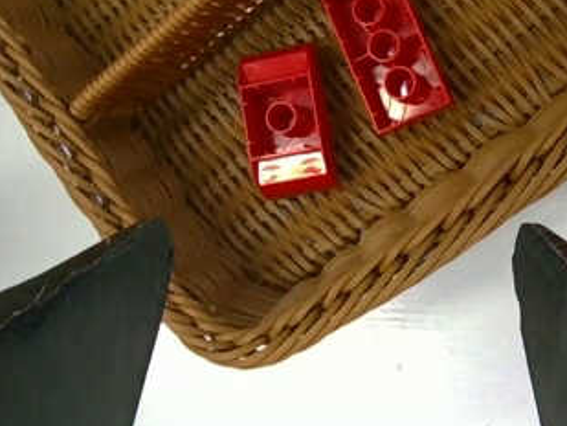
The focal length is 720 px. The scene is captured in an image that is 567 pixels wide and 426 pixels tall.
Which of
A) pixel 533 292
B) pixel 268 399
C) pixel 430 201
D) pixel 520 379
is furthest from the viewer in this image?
pixel 268 399

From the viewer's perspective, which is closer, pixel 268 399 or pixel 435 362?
pixel 435 362

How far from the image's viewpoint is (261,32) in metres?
0.316

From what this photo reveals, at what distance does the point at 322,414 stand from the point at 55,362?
250 mm

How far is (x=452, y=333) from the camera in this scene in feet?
1.027

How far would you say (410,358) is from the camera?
32.1 centimetres

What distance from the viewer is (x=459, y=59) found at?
11.51 inches

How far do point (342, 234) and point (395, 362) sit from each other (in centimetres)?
6.3

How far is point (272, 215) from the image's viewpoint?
32.2 centimetres

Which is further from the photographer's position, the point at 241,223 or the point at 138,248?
the point at 241,223

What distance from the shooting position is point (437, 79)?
0.269m

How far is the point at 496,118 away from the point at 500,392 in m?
0.118

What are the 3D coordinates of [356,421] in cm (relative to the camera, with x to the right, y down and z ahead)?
(3.4, 9.3, 33.2)

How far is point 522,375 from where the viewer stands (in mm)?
305

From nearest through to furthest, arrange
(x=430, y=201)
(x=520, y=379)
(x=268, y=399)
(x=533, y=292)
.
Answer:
(x=533, y=292) → (x=430, y=201) → (x=520, y=379) → (x=268, y=399)

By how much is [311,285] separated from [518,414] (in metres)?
0.107

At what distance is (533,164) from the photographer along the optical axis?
240 millimetres

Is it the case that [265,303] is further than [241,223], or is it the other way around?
[241,223]

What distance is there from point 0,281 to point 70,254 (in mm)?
43

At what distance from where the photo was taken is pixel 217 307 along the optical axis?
0.291 m

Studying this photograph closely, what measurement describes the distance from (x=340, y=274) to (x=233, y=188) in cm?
7.5

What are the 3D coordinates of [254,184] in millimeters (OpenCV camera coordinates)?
(-12, -12, 301)

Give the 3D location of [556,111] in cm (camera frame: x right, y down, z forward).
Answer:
(10.0, -3.7, 25.3)
